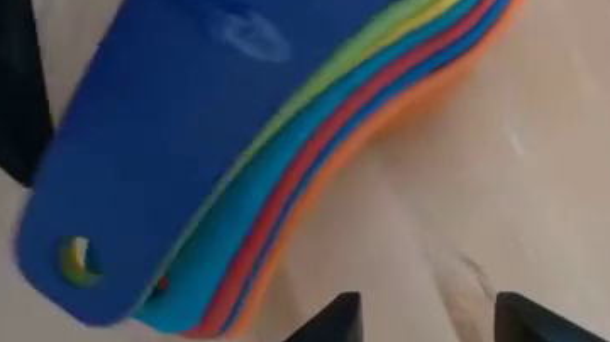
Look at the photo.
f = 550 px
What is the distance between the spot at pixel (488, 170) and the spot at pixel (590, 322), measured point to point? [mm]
approx 58 millimetres

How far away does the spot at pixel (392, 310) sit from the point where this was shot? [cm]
It's roughly 16.5 centimetres from the lens.

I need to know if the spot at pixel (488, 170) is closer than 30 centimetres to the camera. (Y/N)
Y

